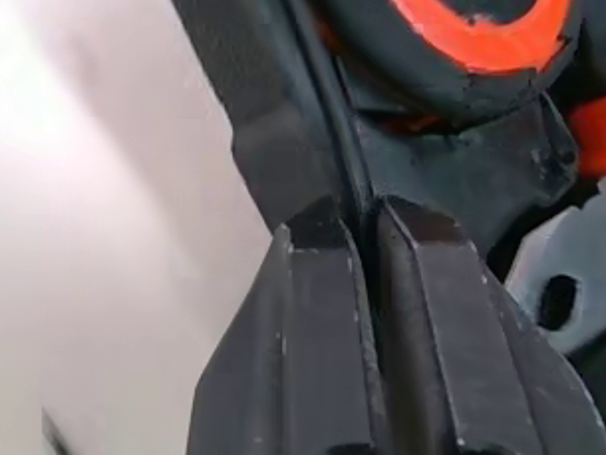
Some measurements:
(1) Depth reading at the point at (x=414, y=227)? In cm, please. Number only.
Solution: 7.6
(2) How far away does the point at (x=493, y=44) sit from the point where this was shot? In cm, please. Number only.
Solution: 9.8
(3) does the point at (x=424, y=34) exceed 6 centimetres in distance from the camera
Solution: yes
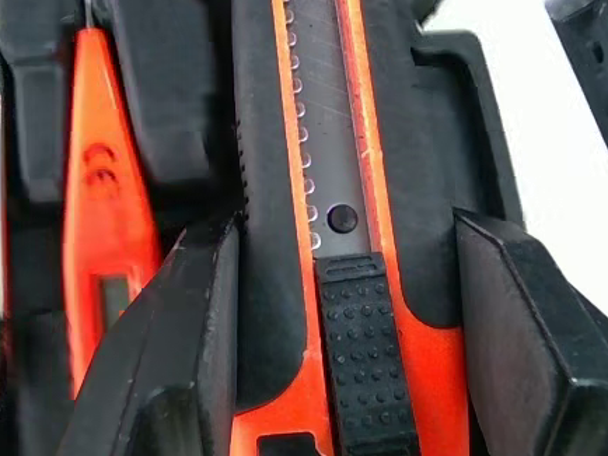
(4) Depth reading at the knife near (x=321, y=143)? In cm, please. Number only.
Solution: 10.3
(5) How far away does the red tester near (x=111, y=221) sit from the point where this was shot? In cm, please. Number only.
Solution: 9.5
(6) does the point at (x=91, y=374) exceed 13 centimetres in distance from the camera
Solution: no
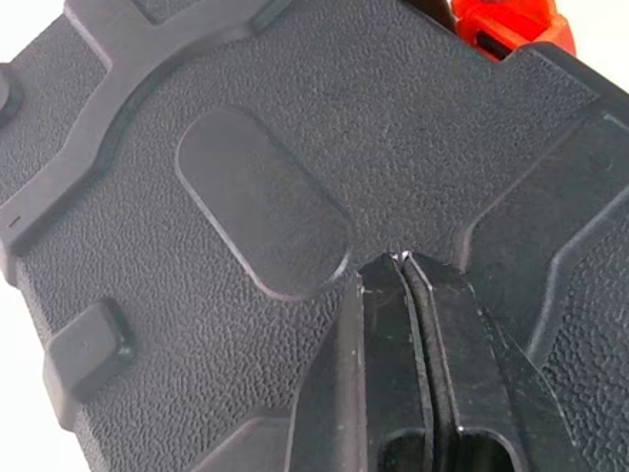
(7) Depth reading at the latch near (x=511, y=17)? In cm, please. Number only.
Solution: 11.8
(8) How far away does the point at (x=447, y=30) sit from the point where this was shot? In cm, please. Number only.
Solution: 12.7
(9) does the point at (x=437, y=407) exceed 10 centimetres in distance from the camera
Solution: no
